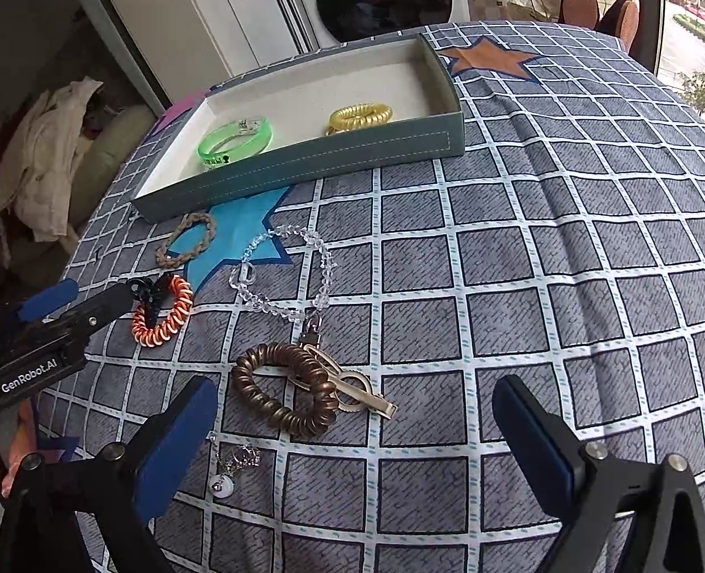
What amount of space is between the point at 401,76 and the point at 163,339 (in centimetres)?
33.3

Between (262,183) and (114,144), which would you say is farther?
(114,144)

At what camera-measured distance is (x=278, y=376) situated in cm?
16.8

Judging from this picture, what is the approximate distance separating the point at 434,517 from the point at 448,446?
31mm

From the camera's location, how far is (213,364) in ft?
0.59

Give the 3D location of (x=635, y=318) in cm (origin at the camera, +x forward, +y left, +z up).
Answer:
(12.7, -14.4, -1.6)

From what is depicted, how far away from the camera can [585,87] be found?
0.23 m

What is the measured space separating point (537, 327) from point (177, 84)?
49.37 inches

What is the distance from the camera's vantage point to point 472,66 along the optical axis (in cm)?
28.9

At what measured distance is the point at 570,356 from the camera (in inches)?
5.16

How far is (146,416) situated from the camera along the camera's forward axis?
17.4 centimetres

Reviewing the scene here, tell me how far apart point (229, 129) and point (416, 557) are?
0.37 m

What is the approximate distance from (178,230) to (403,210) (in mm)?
185

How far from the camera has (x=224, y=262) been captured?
0.728ft

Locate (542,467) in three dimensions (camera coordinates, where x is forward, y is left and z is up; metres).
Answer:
(0.070, -0.050, -0.048)

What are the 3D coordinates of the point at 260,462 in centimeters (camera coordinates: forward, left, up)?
(14.3, 4.4, -8.4)

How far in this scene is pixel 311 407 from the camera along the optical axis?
0.15 m

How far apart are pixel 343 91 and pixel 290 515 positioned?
0.36 meters

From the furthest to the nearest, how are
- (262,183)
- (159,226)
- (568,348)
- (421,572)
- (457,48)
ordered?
(457,48)
(159,226)
(262,183)
(568,348)
(421,572)

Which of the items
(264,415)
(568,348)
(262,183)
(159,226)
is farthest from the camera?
(159,226)

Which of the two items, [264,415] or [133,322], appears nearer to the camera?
[264,415]

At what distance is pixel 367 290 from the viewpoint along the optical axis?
18.1 cm
